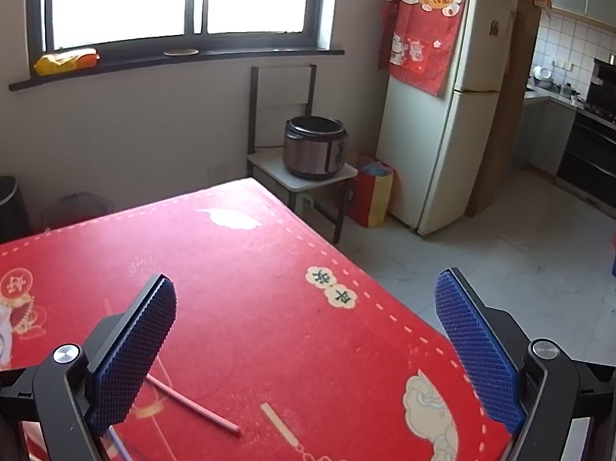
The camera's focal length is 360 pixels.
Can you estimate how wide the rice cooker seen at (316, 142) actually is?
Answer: 0.8 feet.
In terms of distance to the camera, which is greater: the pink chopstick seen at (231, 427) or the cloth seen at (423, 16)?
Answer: The cloth.
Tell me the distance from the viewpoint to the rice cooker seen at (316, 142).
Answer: 4.8 feet.
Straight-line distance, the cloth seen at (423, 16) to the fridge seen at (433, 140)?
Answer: 2.1 feet.
